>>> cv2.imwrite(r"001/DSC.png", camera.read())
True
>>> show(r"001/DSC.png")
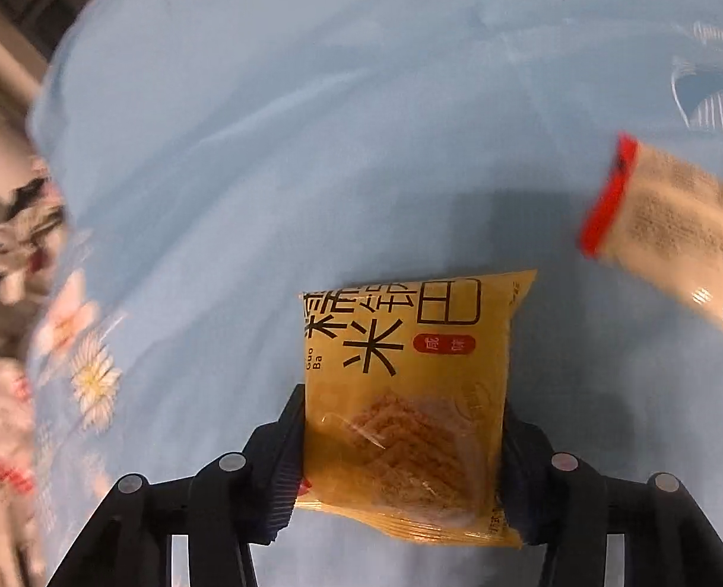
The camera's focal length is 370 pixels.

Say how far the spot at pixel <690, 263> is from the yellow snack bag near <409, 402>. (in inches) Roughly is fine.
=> About 5 in.
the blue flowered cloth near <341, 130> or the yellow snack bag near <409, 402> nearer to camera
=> The yellow snack bag.
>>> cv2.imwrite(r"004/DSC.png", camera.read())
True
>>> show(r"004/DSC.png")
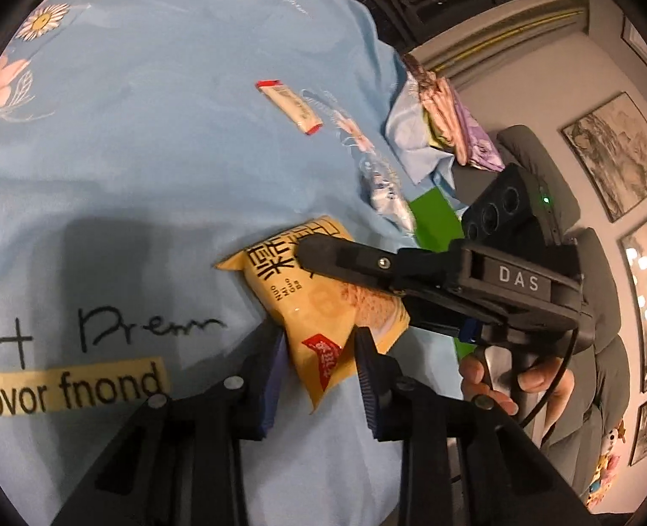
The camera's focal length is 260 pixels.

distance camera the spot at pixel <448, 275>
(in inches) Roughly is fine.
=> About 3 in.
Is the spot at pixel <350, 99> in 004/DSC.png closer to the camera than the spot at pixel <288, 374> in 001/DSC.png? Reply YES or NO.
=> NO.
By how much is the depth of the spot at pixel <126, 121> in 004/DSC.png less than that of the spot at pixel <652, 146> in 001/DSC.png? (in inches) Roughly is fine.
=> 1 in.
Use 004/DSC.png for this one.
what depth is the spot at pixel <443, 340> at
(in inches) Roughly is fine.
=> About 11 in.
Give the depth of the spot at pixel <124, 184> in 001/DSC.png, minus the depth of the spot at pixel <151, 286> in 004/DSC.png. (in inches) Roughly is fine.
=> 8 in.
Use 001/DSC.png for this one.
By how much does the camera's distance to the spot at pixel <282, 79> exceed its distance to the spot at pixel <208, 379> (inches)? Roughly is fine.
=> About 3 in.
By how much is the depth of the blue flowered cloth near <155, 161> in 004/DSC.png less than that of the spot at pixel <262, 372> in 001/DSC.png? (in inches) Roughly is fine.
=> 2 in.
